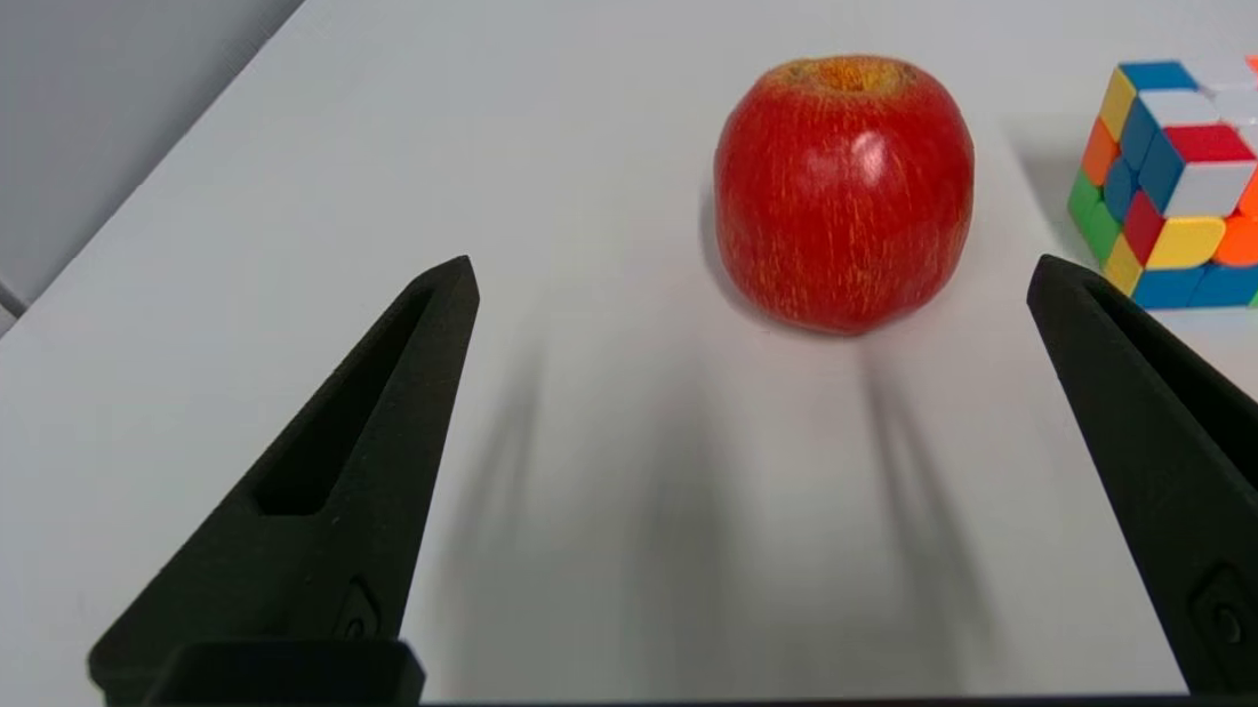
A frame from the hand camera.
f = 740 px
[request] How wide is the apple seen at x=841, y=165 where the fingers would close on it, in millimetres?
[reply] approx. 72 mm
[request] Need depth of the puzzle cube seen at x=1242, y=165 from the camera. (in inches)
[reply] approx. 7.4 in
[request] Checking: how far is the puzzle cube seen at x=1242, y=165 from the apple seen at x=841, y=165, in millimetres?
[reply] approx. 104 mm
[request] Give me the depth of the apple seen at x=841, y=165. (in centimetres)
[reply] approx. 18.9 cm
